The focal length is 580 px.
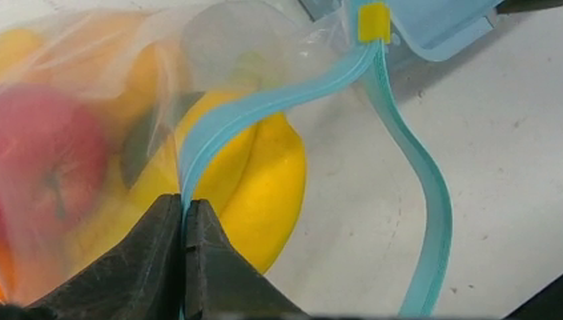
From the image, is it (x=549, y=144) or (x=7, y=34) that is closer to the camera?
(x=7, y=34)

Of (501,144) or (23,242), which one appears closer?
(23,242)

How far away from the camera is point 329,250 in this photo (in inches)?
16.44

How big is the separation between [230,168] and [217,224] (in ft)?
0.348

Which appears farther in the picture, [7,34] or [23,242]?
[7,34]

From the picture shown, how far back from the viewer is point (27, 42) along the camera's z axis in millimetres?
353

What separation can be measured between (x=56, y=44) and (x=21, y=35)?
0.080 ft

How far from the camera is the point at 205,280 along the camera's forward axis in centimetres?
8.9

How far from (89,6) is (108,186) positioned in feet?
0.599

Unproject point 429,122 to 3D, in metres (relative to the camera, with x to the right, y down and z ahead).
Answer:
(0.114, -0.030, 0.470)

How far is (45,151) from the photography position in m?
0.253

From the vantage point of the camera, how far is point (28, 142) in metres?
0.250

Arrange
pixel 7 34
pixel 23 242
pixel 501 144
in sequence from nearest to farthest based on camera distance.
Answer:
pixel 23 242 < pixel 7 34 < pixel 501 144

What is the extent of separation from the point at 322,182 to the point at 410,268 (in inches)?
3.56

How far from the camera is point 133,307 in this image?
77 mm

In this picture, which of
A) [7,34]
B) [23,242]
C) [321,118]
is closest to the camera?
[23,242]

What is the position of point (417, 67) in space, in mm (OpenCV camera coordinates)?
(107, -74, 477)

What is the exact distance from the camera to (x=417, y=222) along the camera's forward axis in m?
0.448

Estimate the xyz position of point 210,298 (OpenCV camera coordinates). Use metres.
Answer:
(-0.010, 0.019, 0.081)

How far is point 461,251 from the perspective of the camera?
1.497 feet

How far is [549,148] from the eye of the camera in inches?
19.95

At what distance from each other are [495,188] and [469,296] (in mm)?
89
